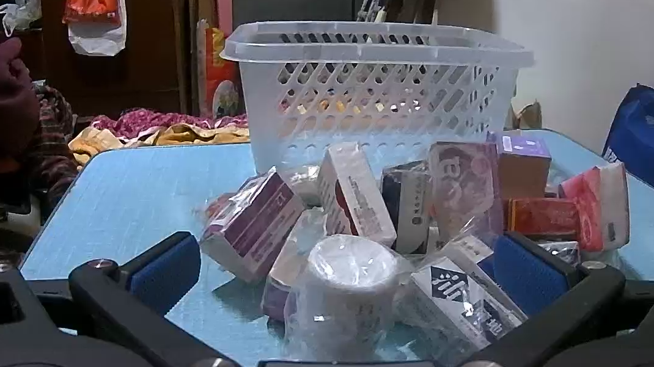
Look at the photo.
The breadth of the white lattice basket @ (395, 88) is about 25.0 cm.
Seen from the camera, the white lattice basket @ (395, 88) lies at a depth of 39.2 cm.
